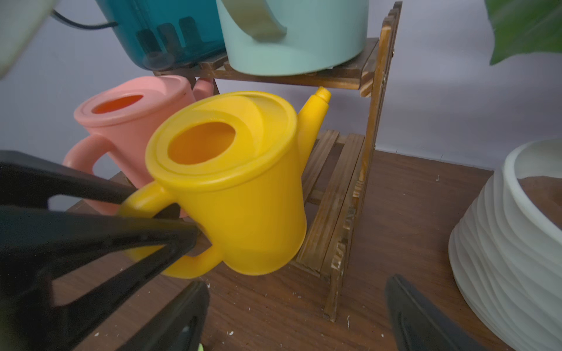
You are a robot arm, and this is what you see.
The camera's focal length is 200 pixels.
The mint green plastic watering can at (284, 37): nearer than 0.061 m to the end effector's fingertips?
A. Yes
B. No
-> B.
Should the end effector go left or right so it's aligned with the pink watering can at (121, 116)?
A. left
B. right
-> A.
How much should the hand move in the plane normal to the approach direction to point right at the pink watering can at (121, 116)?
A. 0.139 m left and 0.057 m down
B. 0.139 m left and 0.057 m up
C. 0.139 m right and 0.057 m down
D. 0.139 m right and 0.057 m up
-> B.
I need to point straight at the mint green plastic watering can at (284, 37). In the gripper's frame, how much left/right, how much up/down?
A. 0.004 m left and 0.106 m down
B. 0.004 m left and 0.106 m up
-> B.
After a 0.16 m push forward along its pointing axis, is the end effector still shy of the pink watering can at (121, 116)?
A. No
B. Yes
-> A.
